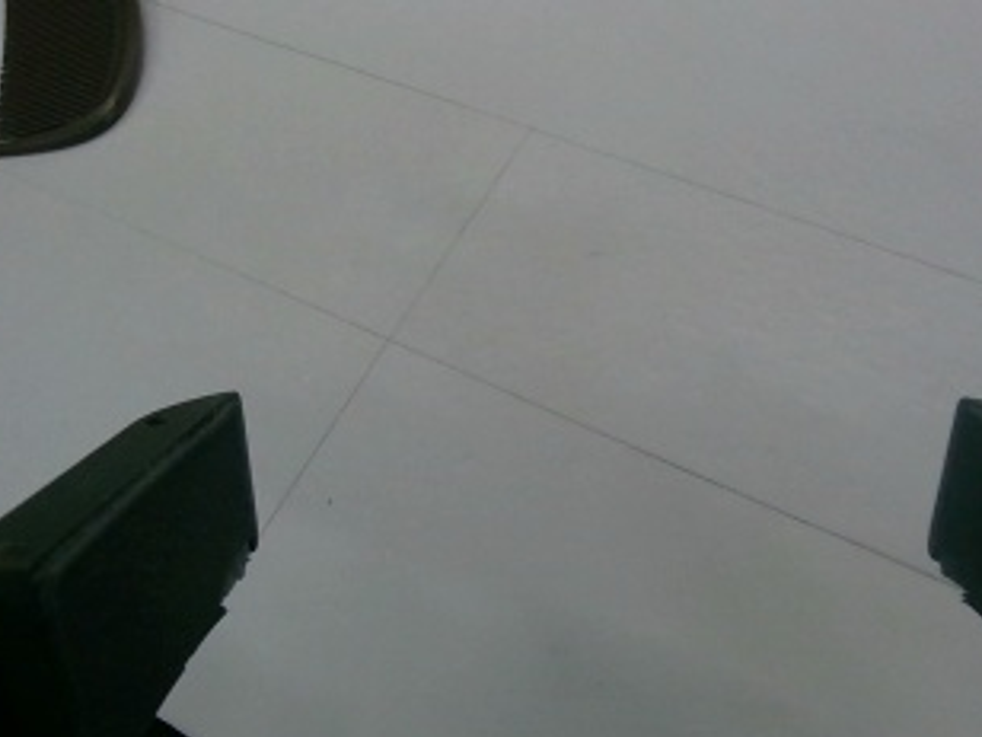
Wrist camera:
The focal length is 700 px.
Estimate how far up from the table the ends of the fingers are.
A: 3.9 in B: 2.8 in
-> B
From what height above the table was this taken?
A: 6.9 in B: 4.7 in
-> A
